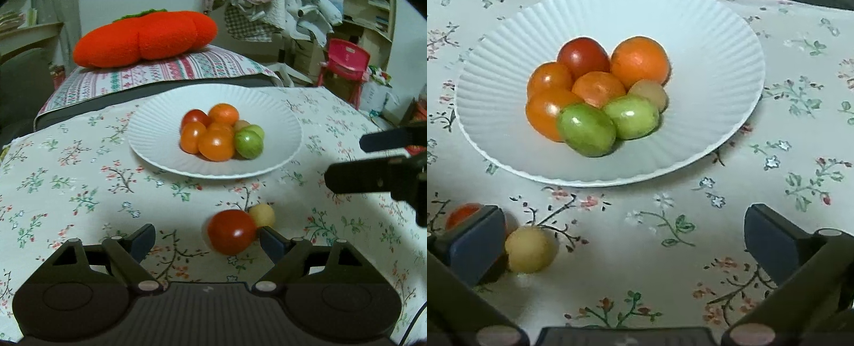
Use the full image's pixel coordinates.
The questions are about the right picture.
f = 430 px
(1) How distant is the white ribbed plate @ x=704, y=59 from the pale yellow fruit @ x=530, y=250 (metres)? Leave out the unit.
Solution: 0.177
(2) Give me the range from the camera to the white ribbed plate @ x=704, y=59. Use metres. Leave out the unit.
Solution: 0.297
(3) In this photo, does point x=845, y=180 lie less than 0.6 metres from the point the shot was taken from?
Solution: Yes.
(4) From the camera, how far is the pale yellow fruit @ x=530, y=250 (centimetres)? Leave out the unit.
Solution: 22.1
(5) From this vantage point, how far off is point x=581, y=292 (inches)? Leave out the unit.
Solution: 8.7
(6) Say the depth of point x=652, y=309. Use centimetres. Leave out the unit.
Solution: 21.2
